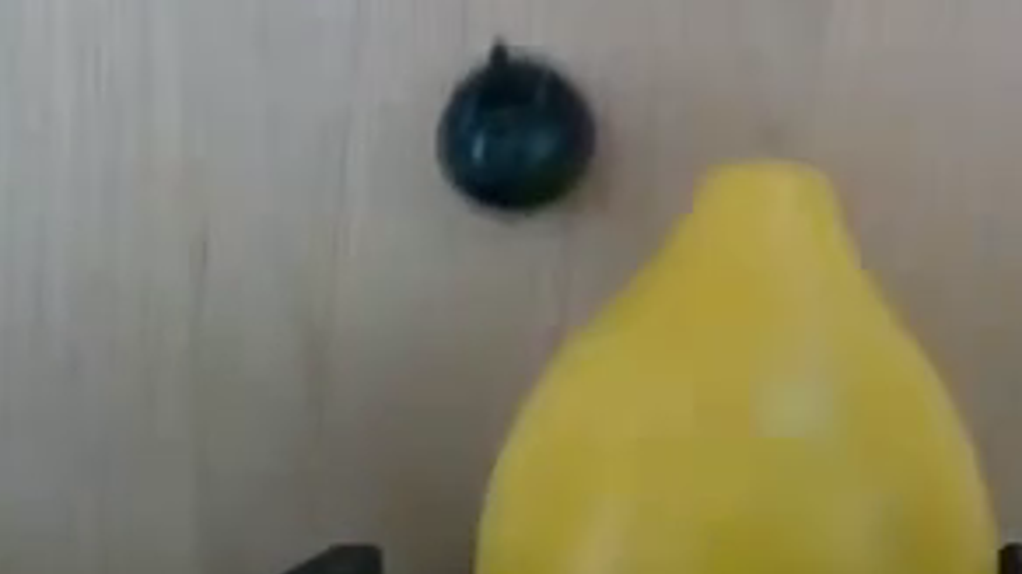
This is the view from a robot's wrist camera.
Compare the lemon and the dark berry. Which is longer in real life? the lemon
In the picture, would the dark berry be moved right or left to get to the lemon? right
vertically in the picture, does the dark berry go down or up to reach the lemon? down
